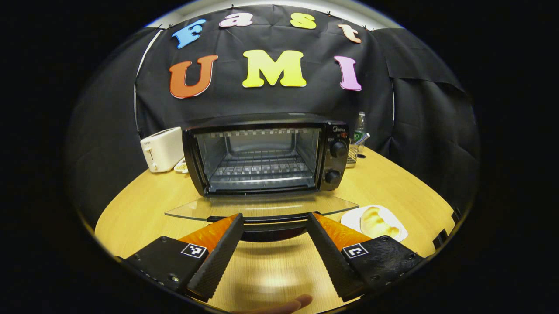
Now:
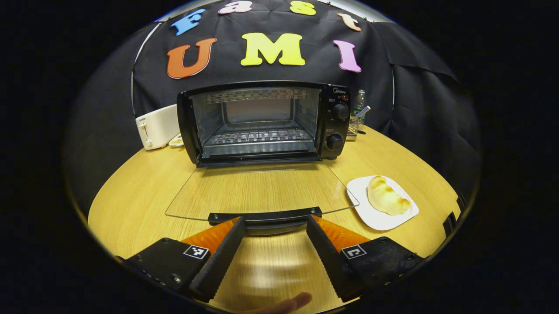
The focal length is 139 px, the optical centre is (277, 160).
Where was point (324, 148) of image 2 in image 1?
[323, 183]
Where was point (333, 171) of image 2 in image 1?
[330, 202]
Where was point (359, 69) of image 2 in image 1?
[359, 88]
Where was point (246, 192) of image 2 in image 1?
hidden
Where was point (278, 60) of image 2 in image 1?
[280, 81]
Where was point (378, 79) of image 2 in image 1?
[378, 95]
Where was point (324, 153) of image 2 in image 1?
[322, 187]
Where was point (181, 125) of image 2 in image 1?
[187, 160]
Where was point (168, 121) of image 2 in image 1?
[172, 146]
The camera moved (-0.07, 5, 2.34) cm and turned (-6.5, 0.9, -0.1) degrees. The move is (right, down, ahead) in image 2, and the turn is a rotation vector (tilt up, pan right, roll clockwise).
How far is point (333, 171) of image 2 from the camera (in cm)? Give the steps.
In image 1: (330, 202)
Lens distortion: too large to triangulate
Depth by eye ≈ 26.9 cm
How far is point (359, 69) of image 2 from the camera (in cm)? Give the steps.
In image 1: (359, 88)
Lens distortion: too large to triangulate
Depth by eye ≈ 54.3 cm
